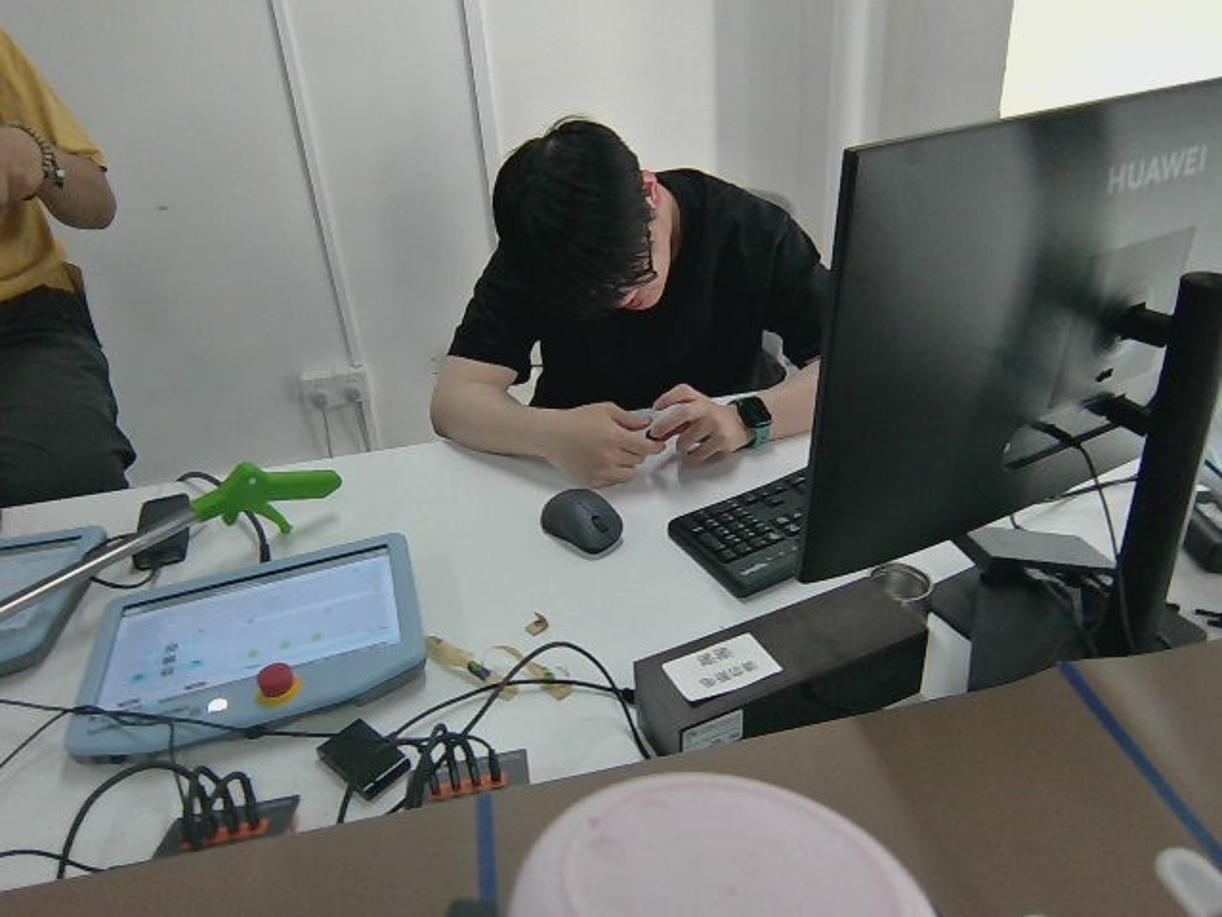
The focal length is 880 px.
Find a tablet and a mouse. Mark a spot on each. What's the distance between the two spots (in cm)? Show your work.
Tablet: at (264, 644), depth ≈ 80.6 cm
Mouse: at (579, 516), depth ≈ 95.3 cm
Offset in the image plane ≈ 30.2 cm
Depth offset = 95.3 - 80.6 = 14.7 cm
Distance = √(offset in the image plane² + depth offset²) = √(30.2² + 14.7²) = 33.6 cm
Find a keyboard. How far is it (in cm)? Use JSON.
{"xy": [745, 539], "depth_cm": 91.5}
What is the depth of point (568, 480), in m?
1.074
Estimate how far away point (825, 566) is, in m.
0.658
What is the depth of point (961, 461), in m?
0.658
